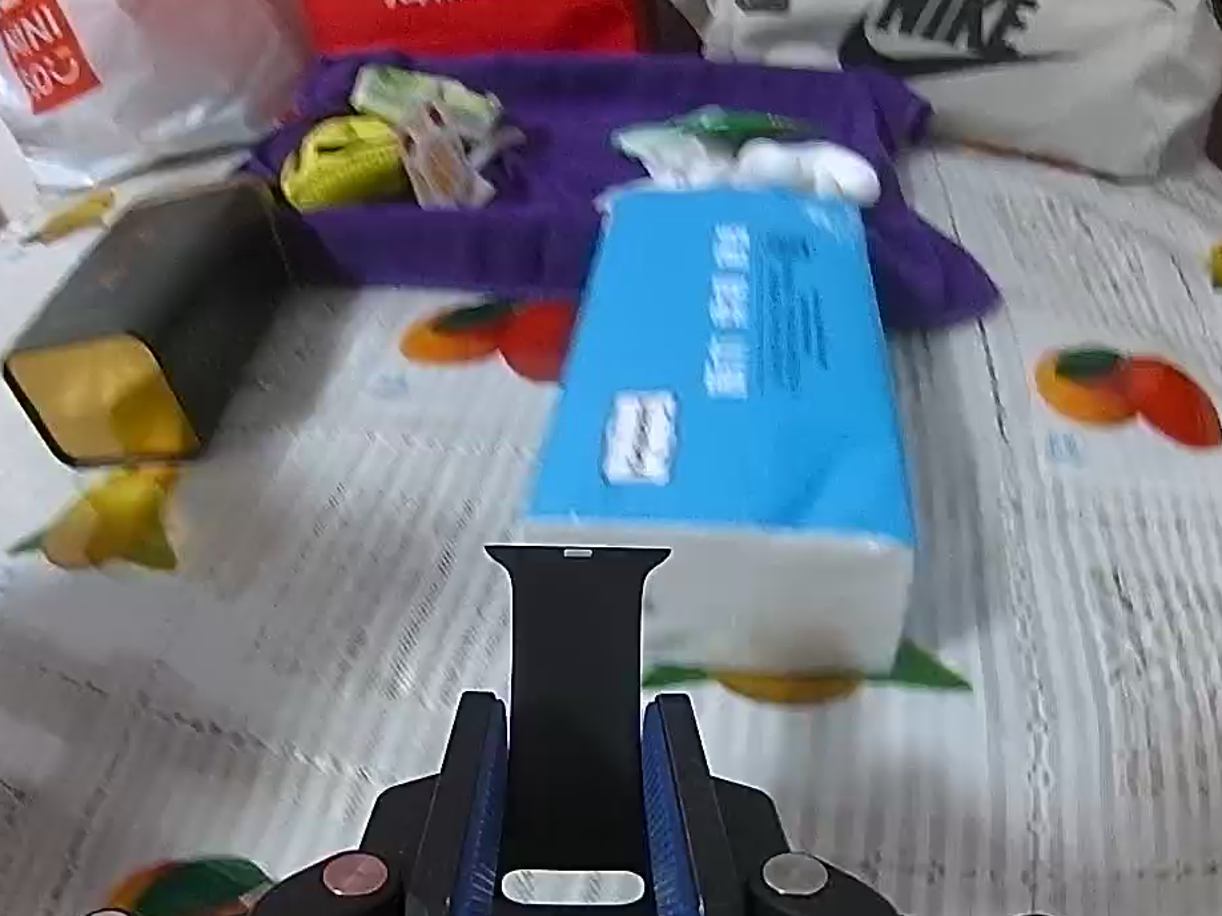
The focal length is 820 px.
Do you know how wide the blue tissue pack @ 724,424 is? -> ~0.084 m
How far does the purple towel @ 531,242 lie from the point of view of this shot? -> ~0.317 m
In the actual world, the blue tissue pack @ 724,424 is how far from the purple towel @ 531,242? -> ~0.165 m
